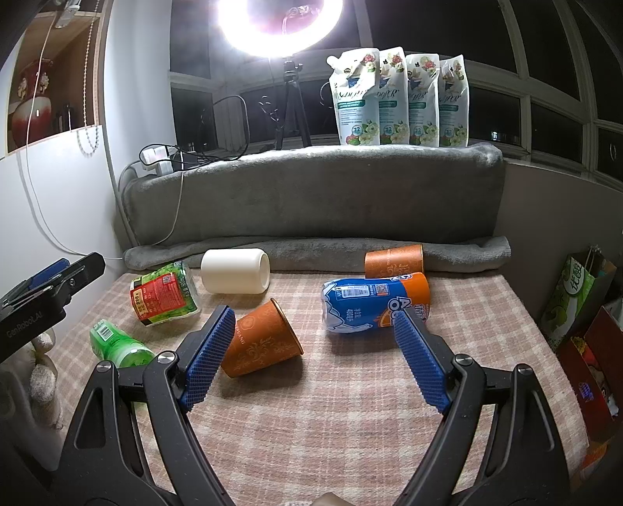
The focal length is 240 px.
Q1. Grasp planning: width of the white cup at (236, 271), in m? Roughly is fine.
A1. About 0.07 meters.

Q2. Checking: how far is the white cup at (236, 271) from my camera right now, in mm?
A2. About 344 millimeters.

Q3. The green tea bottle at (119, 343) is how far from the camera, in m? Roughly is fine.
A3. About 0.19 meters.

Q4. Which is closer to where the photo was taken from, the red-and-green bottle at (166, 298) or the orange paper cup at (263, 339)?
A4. The orange paper cup.

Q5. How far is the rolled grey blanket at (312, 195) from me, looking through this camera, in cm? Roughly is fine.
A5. About 40 centimeters.

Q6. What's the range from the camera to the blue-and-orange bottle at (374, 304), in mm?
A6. About 254 millimeters.

